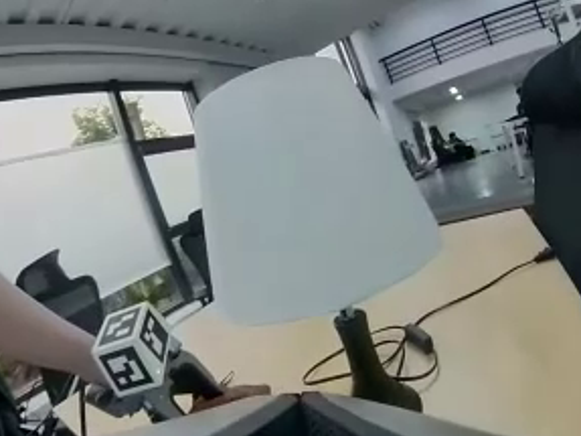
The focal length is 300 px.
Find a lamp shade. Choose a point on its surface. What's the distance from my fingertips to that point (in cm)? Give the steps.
Where the fingertips would meet: pixel (281, 391), depth ≈ 10.7 cm
Lamp shade: pixel (306, 201), depth ≈ 18.7 cm
Ahead = object depth − fingertip depth = 18.7 − 10.7 = 8.0 cm
Right of the fingertips ≈ 1.1 cm
Down from the fingertips ≈ -8.1 cm
Straight-line distance = √(ahead² + right² + down²) = √(8.0² + 1.1² + (-8.1)²) = 11.4 cm
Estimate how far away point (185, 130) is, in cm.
303.6
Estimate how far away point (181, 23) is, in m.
2.406
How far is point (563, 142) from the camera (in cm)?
49.4
